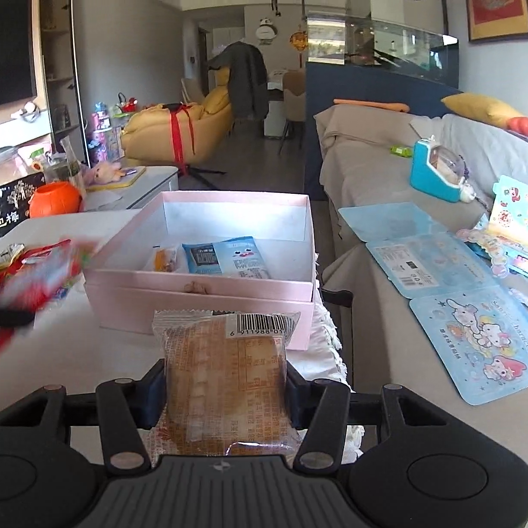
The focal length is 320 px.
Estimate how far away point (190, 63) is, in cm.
433.0
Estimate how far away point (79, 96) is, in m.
2.389
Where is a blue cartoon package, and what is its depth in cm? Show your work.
Pixel: (233, 257)
Edges: (186, 254), (261, 257)
Size in pixels = √((261 − 186)² + (257 − 254)²) = 75 px
True size ≈ 8.7 cm
Depth = focal length × true size / size in pixels = 320 × 8.7 / 75 = 37.1 cm
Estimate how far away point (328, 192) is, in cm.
144.4
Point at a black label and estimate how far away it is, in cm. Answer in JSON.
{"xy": [1, 209], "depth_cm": 72.6}
